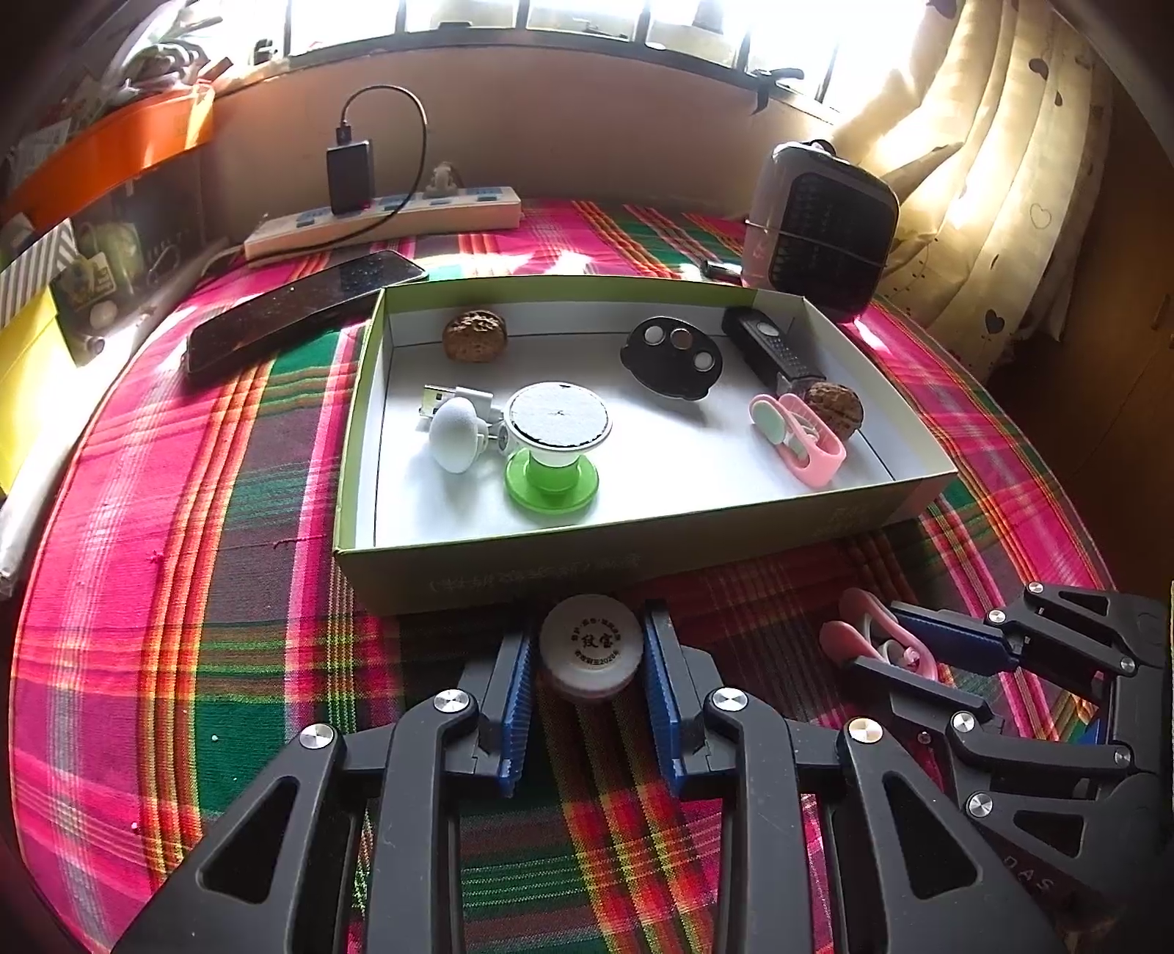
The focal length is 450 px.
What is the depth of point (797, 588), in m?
0.151
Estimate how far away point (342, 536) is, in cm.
10.0
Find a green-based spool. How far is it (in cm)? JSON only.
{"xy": [540, 488], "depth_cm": 15.4}
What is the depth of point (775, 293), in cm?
23.3
